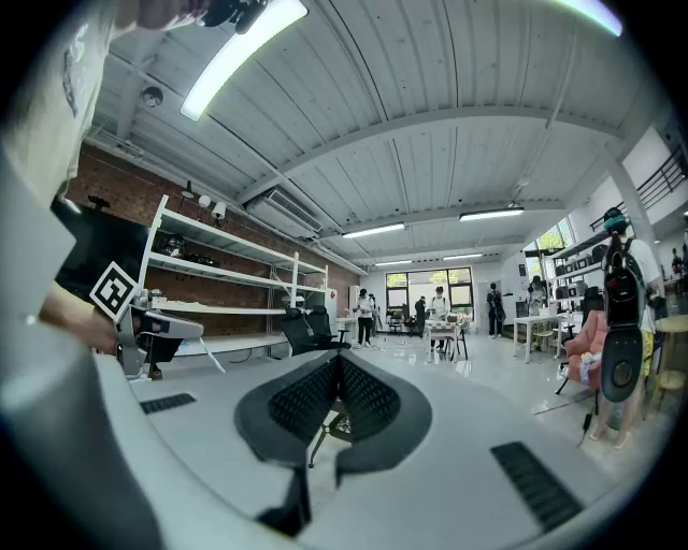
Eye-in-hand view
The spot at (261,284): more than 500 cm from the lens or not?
no
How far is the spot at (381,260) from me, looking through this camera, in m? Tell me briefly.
From the viewpoint of this photo, the spot at (381,260) is 5.683 m away.
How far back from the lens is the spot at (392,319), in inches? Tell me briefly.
The estimated depth of the spot at (392,319) from the camera is 234.0 in.
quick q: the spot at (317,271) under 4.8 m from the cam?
yes
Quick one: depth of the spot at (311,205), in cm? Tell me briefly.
The z-distance from the camera to the spot at (311,205) is 282.9 cm.
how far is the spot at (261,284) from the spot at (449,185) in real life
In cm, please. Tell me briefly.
The spot at (449,185) and the spot at (261,284) are 333.9 cm apart.
